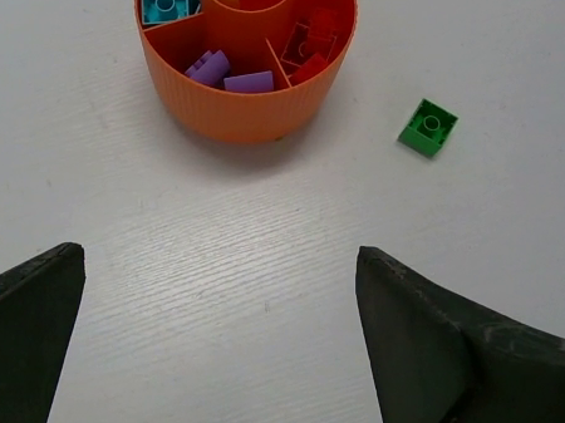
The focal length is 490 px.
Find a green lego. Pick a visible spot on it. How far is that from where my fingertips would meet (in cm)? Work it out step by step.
Where the fingertips would meet: at (217, 254), depth ≈ 14.9 cm
Green lego: at (430, 126), depth ≈ 39.7 cm
Ahead = object depth − fingertip depth = 39.7 − 14.9 = 24.8 cm
Right of the fingertips ≈ 16.3 cm
Down from the fingertips ≈ -7.6 cm
Straight-line distance = √(ahead² + right² + down²) = √(24.8² + 16.3² + (-7.6)²) = 30.6 cm
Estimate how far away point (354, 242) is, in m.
0.374
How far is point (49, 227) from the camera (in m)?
0.370
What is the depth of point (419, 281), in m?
0.110
